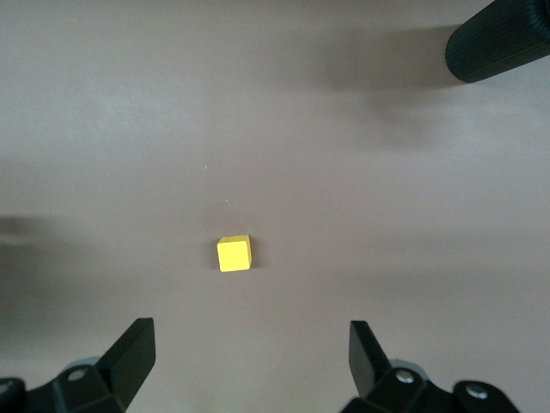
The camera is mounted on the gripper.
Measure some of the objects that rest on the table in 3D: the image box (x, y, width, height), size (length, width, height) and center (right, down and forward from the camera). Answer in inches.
yellow cube: [217, 235, 35, 37]; [2.1, 2.0, 2.1]; [-2.6, 3.0, 22.5] in

